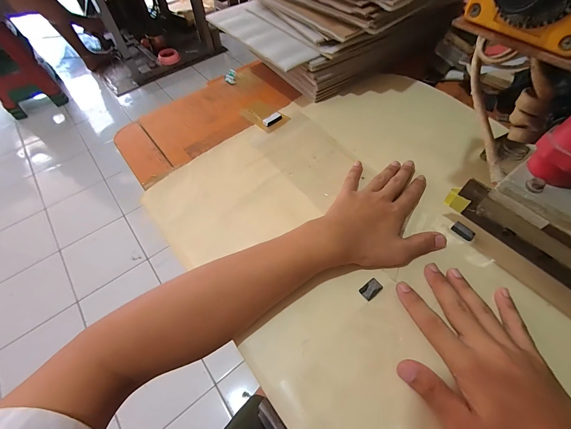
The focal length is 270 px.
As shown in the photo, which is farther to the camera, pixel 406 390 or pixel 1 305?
pixel 1 305

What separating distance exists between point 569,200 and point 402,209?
13.7 cm

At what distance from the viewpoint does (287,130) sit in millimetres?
436

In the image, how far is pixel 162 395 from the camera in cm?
96.5

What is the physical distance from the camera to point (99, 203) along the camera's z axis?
1686 millimetres

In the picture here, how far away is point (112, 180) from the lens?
5.630 ft

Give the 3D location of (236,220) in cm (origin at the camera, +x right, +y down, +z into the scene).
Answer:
(-6.2, 0.8, 34.6)

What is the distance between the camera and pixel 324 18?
0.401 m

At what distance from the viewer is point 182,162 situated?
411 mm

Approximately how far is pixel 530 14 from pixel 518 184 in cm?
10.9

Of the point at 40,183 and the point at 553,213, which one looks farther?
the point at 40,183

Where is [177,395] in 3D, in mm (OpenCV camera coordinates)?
(-385, 642, 975)

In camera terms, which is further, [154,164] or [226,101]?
[226,101]

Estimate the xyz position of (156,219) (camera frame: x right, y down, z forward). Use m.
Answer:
(-0.171, 0.006, 0.364)

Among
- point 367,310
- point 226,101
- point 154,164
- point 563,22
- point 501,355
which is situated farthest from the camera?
point 226,101

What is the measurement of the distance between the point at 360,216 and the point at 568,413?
0.679 feet

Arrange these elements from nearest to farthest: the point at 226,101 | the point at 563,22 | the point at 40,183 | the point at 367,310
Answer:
the point at 563,22 → the point at 367,310 → the point at 226,101 → the point at 40,183

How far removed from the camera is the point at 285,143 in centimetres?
42.0

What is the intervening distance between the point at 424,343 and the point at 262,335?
0.495 feet

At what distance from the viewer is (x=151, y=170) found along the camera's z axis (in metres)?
0.410

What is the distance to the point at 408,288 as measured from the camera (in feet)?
0.876

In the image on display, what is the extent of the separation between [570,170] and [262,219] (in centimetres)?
27.4

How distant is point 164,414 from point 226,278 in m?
1.007
